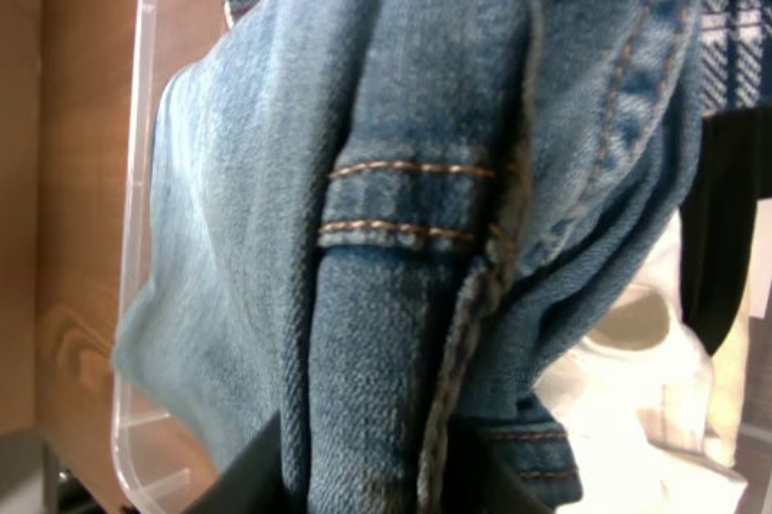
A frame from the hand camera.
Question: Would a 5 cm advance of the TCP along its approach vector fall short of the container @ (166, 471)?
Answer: yes

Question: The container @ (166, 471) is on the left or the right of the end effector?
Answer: left

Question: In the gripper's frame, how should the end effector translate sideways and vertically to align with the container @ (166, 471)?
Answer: 10.4 cm left, 12.0 cm down

